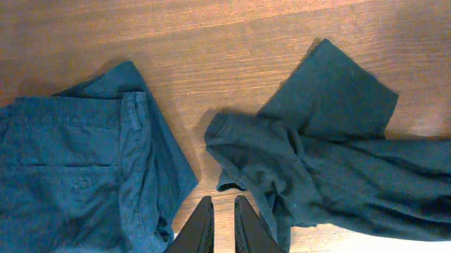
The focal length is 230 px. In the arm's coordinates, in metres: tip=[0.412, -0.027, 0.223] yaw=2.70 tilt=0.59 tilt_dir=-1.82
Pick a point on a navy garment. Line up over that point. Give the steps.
Navy garment: at (97, 178)
Spot straight below the gripper: (244, 171)
Offset right in the picture ≈ -0.208 m
Offset up in the picture ≈ -0.016 m
Picture right, in the arm's axes = (cos(yaw), sin(yaw)) = (cos(2.70), sin(2.70)) = (-0.904, 0.427)
Picture up, in the arm's axes = (-sin(yaw), cos(yaw)) = (-0.427, -0.904)
Move = offset right * picture right + offset up * picture up = -0.208 * (-0.904, 0.427) + (-0.016) * (-0.427, -0.904) = (0.195, -0.074) m
New position = tip + move = (0.412, -0.027) + (0.195, -0.074) = (0.607, -0.101) m
Length of the move = sqrt(0.195^2 + (-0.074)^2) = 0.209 m
Lined up already (within 0.02 m)? 0.209 >= 0.02, so no
